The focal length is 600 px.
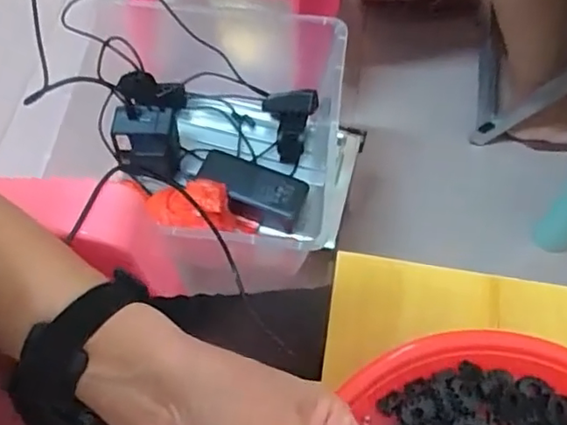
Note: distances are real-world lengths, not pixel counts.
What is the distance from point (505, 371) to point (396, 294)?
3.22 inches

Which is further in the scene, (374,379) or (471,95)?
(471,95)

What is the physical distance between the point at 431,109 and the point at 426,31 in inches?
12.53

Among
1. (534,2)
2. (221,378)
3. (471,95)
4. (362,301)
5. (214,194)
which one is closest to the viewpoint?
(221,378)

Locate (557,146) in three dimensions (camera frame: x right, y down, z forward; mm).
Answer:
(486, -117, 1061)

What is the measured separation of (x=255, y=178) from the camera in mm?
713

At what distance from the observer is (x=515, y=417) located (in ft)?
1.144

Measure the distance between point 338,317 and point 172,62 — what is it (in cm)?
50.3

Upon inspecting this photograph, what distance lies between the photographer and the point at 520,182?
3.504 feet

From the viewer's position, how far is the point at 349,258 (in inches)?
15.81

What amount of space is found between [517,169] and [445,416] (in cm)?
81.5

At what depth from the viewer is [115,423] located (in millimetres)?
277

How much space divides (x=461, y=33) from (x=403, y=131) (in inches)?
15.24

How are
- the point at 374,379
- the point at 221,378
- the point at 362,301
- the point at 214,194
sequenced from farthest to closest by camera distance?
the point at 214,194 > the point at 362,301 > the point at 374,379 > the point at 221,378

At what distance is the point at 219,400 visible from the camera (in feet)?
0.829

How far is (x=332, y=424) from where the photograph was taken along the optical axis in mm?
276

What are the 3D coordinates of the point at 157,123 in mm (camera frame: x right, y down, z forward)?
(-153, -107, 724)

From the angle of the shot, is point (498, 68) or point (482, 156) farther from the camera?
point (498, 68)

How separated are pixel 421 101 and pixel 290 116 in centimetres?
37.9

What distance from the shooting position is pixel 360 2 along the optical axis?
4.134 ft

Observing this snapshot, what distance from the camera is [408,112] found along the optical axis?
109.9cm

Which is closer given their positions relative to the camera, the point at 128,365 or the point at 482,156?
the point at 128,365

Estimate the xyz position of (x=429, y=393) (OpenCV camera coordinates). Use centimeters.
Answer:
(8.6, 10.6, 35.2)
